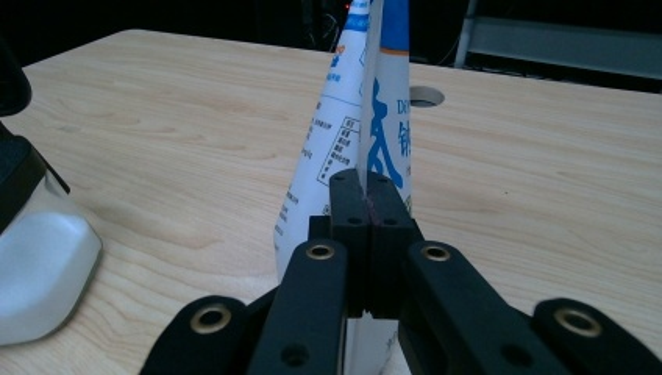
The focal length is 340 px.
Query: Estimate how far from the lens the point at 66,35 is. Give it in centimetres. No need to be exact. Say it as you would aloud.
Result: Ninety-two centimetres
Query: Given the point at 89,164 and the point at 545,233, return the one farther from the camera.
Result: The point at 89,164
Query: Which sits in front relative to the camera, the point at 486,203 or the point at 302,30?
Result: The point at 486,203
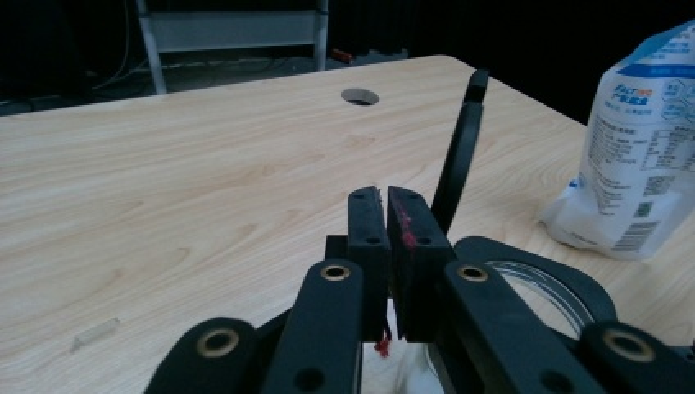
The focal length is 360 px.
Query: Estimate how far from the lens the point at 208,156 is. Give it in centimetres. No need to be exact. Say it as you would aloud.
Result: Thirty-three centimetres
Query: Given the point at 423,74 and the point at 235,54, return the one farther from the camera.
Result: The point at 235,54
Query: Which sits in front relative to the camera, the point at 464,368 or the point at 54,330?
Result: The point at 464,368
